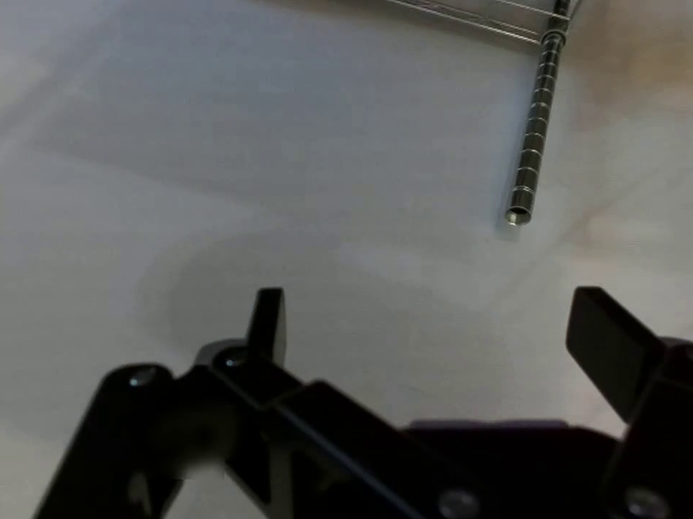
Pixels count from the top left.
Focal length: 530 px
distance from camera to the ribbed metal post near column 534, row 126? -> About 0.489 m
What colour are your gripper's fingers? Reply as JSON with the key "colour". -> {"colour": "black"}
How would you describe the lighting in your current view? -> The lighting is dim and uneven, with soft shadows across the pale surface.
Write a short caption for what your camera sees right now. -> A robot gripper in front of a plain pale surface, with the end of a ringed metal post and part of a wire rack at the top.
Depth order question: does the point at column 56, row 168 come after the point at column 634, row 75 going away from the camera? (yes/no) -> No
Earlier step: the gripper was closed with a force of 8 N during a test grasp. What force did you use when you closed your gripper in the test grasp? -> 8 N
